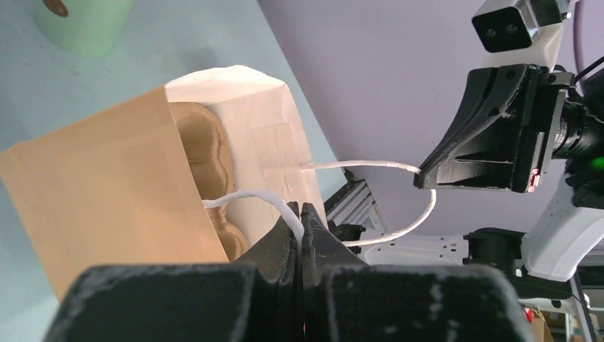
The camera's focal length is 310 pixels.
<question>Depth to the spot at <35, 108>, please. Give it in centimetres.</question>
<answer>43cm</answer>
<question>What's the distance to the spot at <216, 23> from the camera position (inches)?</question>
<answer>28in</answer>
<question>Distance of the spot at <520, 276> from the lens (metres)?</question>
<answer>0.46m</answer>
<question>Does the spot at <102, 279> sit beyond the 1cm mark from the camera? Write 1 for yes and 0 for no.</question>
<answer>1</answer>
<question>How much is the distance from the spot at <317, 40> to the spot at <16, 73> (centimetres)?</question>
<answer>65cm</answer>
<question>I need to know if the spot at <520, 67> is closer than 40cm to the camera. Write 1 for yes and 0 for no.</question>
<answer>1</answer>
